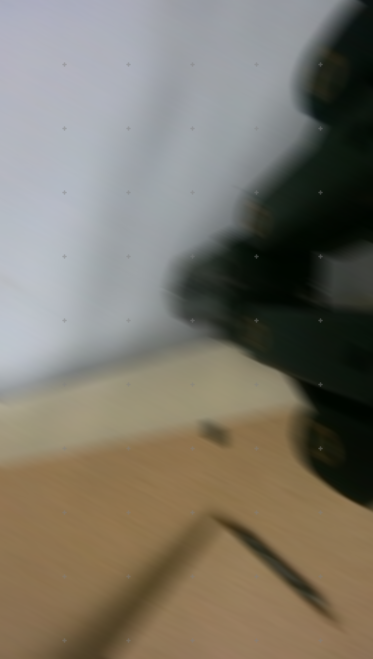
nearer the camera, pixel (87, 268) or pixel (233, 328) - pixel (233, 328)
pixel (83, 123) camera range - 0.13 meters
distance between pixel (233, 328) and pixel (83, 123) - 0.11 meters
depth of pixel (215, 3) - 0.11 meters
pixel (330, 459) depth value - 0.06 meters
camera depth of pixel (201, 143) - 0.12 meters
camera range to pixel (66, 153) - 0.14 meters
